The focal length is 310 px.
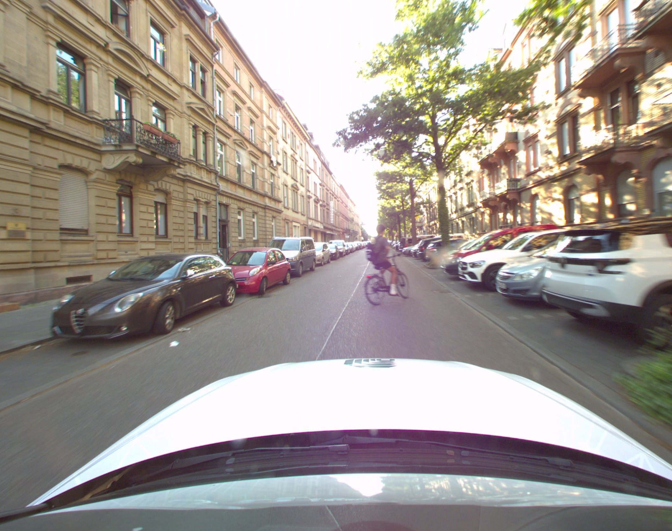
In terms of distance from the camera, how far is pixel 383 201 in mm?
55261

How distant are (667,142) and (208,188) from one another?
19.8 meters

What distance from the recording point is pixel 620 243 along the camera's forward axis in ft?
12.1

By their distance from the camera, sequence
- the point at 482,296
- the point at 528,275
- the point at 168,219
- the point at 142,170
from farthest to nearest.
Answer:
1. the point at 168,219
2. the point at 142,170
3. the point at 482,296
4. the point at 528,275

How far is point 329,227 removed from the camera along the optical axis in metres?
55.9

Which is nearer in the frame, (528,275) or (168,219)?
(528,275)

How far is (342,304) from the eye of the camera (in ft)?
25.0

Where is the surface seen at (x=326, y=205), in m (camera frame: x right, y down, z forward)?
(-1.42, -10.67, 55.60)

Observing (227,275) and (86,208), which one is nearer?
(227,275)

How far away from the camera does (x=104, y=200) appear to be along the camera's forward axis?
11.4 meters

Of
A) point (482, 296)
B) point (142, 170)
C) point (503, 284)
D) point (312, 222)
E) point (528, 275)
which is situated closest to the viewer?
point (528, 275)

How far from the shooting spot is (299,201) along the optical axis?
36703 mm

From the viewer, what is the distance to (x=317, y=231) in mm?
47324

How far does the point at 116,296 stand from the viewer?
5.55 m

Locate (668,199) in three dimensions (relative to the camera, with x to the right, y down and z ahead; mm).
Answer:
(12358, -2379, 10196)

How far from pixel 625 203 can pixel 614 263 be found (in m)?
13.0

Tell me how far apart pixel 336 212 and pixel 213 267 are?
60.0 meters

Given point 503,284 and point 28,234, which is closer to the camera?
point 503,284

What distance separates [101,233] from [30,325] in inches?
210

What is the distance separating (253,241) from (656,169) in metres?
22.6

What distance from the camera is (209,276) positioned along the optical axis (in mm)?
7687

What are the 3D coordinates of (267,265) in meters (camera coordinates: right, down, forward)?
(-2.27, -0.05, 10.80)

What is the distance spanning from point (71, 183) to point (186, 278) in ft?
22.8
